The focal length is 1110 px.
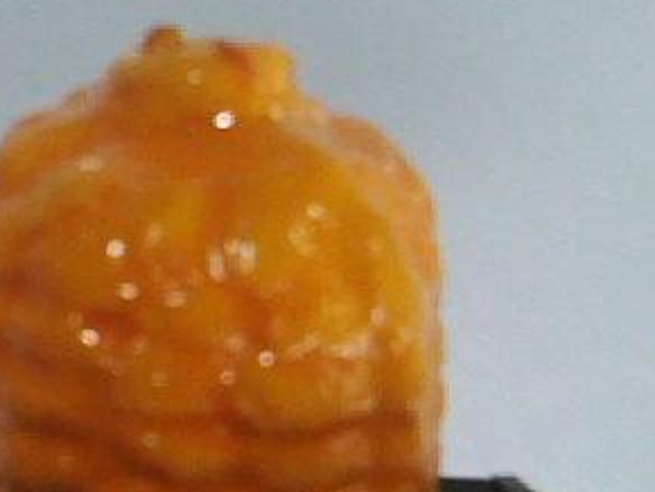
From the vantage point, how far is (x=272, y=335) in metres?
0.081

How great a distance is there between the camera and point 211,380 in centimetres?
8.0

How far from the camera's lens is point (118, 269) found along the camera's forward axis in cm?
7.9

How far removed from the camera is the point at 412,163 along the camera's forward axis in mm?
213

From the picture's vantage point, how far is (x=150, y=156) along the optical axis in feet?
0.282

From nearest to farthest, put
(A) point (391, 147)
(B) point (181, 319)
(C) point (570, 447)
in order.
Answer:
(B) point (181, 319), (A) point (391, 147), (C) point (570, 447)

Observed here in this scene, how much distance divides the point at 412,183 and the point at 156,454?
0.141 m

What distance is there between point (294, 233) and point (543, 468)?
0.159 metres

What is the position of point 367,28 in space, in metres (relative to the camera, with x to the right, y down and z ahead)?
(0.007, -0.042, 0.218)

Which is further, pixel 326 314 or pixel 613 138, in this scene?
pixel 613 138

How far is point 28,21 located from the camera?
0.690ft

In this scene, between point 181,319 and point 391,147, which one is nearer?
point 181,319

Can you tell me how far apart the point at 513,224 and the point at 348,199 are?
13.9 cm

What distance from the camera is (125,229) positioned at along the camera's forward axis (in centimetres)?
8.0

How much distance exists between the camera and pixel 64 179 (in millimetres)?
84

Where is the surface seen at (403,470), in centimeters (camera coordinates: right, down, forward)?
(0.6, 1.8, 8.9)

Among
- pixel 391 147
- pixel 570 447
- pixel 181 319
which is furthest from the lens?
pixel 570 447

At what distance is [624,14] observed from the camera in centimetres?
22.3

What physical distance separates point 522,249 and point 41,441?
15.7 cm

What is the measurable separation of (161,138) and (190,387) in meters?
0.021

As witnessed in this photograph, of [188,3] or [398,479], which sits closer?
[398,479]

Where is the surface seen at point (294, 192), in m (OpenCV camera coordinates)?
(-0.003, -0.004, 0.086)

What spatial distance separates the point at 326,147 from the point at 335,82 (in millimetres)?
127
